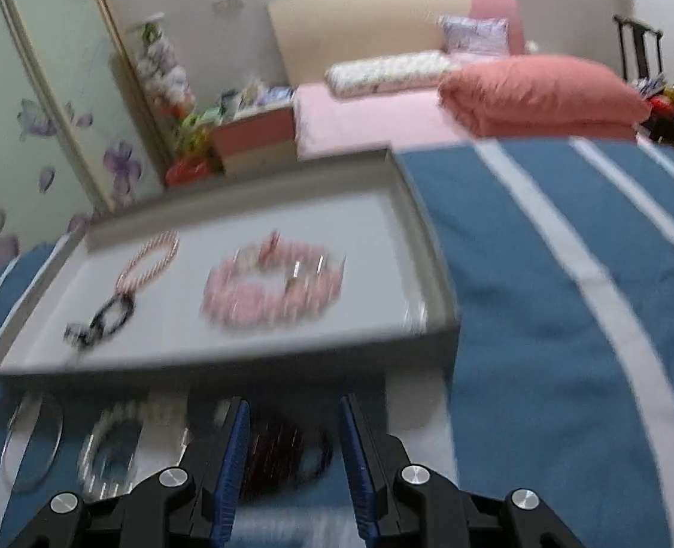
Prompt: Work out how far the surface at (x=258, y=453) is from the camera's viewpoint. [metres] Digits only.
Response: 0.147

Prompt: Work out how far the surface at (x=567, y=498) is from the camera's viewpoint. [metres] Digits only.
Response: 0.109

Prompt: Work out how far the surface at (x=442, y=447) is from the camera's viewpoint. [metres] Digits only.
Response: 0.140

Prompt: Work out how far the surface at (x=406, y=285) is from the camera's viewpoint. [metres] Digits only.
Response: 0.217

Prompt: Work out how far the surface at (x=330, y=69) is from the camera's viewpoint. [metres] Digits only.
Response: 1.789

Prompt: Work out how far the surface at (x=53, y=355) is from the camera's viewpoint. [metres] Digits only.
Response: 0.224

